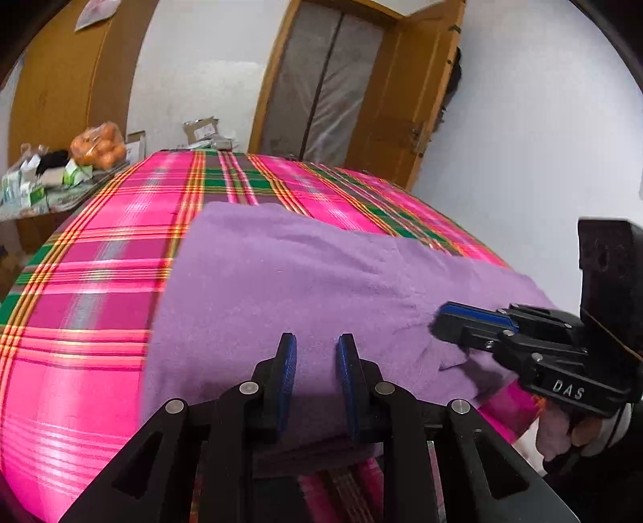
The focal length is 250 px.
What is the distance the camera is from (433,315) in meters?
0.167

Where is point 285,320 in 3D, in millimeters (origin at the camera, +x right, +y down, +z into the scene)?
(-20, 24, 136)

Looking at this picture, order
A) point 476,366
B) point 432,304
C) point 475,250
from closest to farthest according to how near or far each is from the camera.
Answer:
point 476,366 → point 432,304 → point 475,250

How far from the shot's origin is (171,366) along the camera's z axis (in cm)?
9.7

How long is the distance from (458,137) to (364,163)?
28.38 inches

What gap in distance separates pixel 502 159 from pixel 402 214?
89.2 centimetres

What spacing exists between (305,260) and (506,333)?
0.470 ft

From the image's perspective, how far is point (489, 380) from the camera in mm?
141

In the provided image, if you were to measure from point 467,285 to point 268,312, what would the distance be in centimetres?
22.1

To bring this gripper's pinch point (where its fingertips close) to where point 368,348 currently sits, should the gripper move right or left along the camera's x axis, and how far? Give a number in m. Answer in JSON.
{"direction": "right", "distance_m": 0.027}

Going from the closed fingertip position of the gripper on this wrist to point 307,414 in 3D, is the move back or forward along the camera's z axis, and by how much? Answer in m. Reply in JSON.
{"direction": "back", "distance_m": 0.031}

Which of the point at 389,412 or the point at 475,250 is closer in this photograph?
the point at 389,412

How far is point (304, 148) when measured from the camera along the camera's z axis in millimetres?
1868

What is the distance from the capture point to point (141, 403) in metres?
0.079

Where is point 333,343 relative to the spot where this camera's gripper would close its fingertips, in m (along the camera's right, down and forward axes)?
(0.007, 0.001, 0.001)

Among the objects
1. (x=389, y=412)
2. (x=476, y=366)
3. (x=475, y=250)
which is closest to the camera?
(x=389, y=412)

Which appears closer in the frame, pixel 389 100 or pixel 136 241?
pixel 136 241

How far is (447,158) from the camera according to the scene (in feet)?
3.781

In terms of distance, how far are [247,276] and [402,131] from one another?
54.86 inches

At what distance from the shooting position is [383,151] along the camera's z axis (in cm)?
136.3

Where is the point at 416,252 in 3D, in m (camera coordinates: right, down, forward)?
(0.107, -0.028, 0.260)

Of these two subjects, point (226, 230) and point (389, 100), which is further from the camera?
point (389, 100)

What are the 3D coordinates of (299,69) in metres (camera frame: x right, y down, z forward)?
(-0.156, -1.607, 1.422)

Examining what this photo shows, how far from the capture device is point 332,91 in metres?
1.605

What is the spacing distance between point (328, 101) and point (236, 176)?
177.9cm

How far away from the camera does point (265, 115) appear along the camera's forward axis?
1398 mm

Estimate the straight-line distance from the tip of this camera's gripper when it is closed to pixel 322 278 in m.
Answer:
0.050
